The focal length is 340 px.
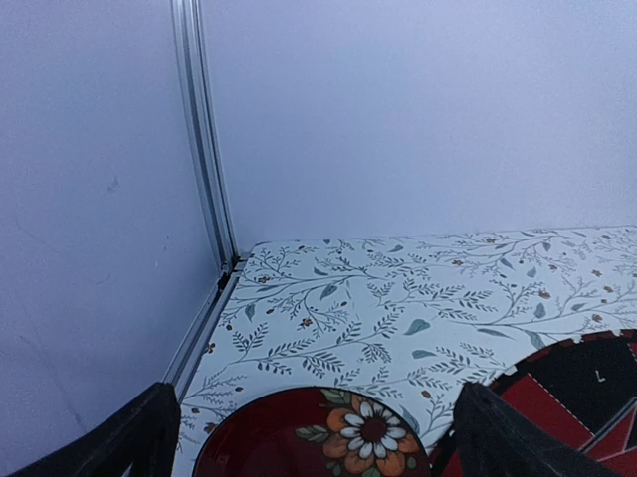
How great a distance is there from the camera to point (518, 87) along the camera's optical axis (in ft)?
1.311

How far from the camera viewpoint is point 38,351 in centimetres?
17.3

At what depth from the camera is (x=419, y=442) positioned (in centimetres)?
19.5

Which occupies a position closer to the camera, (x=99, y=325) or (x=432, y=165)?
(x=99, y=325)

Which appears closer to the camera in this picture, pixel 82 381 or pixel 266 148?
pixel 82 381

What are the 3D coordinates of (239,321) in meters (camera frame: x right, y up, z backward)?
(-0.086, -0.097, -0.364)

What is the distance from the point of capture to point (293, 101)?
44.1cm

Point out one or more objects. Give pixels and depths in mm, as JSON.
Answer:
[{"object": "red patterned dish", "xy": [328, 437], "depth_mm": 220}]

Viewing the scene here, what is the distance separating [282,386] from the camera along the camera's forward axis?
0.278 m

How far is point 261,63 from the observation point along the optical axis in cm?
42.0

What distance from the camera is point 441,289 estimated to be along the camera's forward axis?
0.381m

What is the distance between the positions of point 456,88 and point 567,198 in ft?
0.895

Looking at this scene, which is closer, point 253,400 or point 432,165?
point 253,400

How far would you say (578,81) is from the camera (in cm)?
37.8

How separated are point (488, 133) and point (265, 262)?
1.227 feet

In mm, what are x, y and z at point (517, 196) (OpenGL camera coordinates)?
(317, 60, -471)

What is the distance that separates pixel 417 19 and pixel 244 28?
234 millimetres

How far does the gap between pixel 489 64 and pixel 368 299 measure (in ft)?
1.185
